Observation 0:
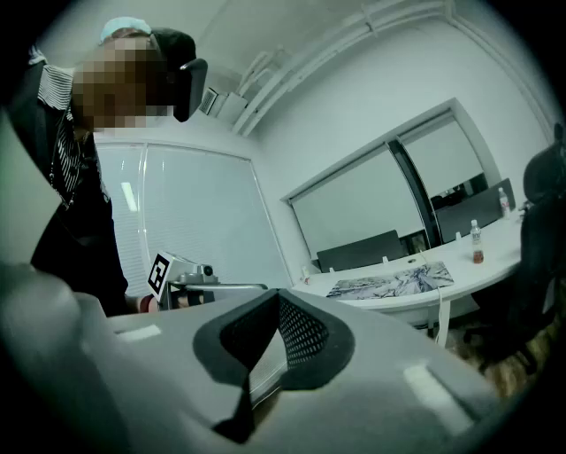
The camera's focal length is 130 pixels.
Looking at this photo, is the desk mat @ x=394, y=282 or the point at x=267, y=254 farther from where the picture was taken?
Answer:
point at x=267, y=254
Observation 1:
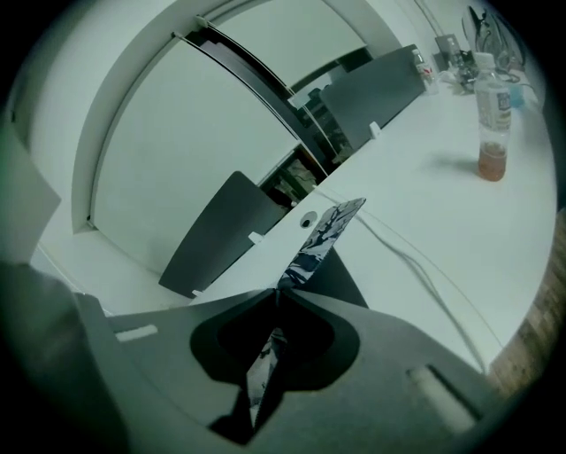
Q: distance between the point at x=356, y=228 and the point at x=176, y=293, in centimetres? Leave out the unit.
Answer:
91.1
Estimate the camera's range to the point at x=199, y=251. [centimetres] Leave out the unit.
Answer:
49.2
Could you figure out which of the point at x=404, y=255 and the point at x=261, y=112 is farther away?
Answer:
point at x=261, y=112
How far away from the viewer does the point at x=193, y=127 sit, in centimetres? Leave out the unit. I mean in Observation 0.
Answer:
109.9
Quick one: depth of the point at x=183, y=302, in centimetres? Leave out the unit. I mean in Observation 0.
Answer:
14.7
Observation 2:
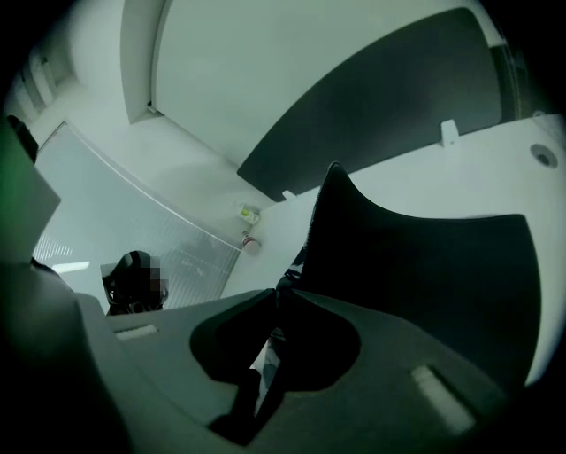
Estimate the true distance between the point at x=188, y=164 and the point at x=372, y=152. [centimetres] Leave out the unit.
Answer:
82.0
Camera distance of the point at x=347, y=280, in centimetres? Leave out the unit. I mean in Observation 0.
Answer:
98.6
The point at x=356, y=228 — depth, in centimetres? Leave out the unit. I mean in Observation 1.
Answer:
28.9
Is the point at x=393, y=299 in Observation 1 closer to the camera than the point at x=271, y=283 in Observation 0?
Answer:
yes
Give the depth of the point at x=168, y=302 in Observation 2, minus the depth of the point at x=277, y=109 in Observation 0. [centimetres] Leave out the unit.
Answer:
-98.2
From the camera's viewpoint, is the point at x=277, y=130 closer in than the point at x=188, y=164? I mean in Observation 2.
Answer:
yes
